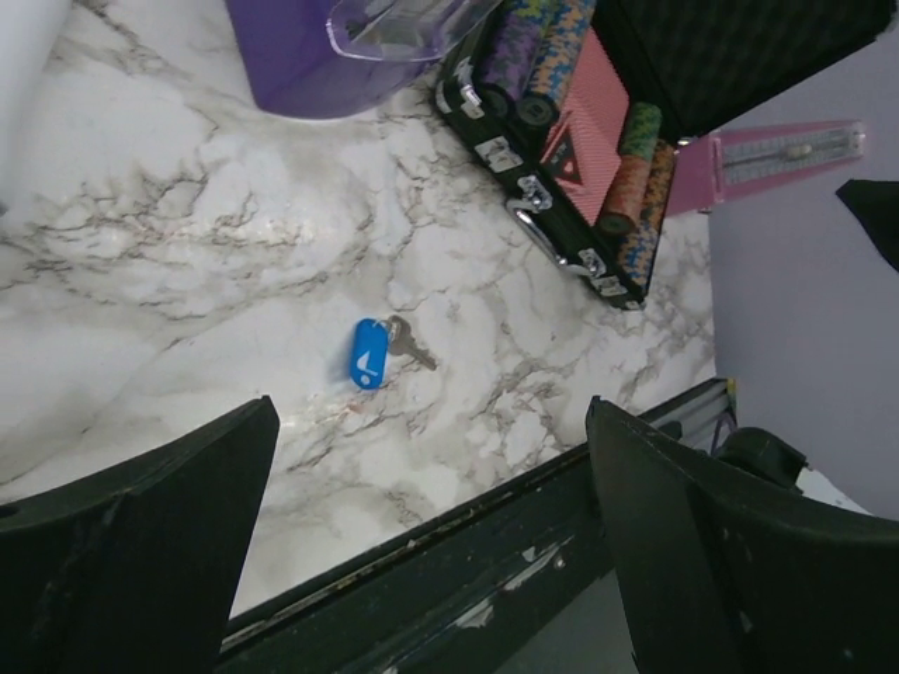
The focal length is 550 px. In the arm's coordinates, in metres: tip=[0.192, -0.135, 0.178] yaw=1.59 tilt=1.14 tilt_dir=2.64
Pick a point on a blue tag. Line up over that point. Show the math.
Blue tag: pixel (372, 337)
Spot straight below the gripper: (188, 392)
Offset right in the picture ≈ 0.105 m
Offset up in the picture ≈ 0.029 m
Picture right, in the arm's axes = (cos(yaw), sin(yaw)) = (cos(1.59), sin(1.59)) = (-0.019, 1.000)
Picture up, in the arm's axes = (-sin(yaw), cos(yaw)) = (-1.000, -0.019)
Move = offset right × picture right + offset up × picture up = 0.105 × (-0.019, 1.000) + 0.029 × (-1.000, -0.019) = (-0.031, 0.104) m
New position = tip + move = (0.192, -0.135) + (-0.031, 0.104) = (0.161, -0.031) m
Distance to move = √((-0.031)² + 0.104²) = 0.109 m
Lined up before the move (within 0.02 m)? 0.109 ≥ 0.02, so no
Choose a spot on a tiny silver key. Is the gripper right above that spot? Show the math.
Tiny silver key: pixel (403, 344)
Spot straight below the gripper: (188, 392)
Offset right in the picture ≈ 0.136 m
Offset up in the picture ≈ 0.025 m
Picture right, in the arm's axes = (cos(yaw), sin(yaw)) = (cos(1.59), sin(1.59)) = (-0.019, 1.000)
Picture up, in the arm's axes = (-sin(yaw), cos(yaw)) = (-1.000, -0.019)
Move = offset right × picture right + offset up × picture up = 0.136 × (-0.019, 1.000) + 0.025 × (-1.000, -0.019) = (-0.028, 0.136) m
New position = tip + move = (0.192, -0.135) + (-0.028, 0.136) = (0.164, 0.001) m
Distance to move = √((-0.028)² + 0.136²) = 0.139 m
Lined up (within 0.02 m)? 0.139 ≥ 0.02, so no
